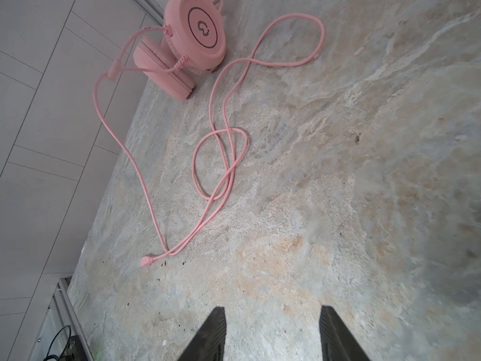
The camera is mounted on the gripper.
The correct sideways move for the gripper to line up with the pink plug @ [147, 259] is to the left.
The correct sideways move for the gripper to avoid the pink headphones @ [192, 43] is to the right.
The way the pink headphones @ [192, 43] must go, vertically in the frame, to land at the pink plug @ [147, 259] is down.
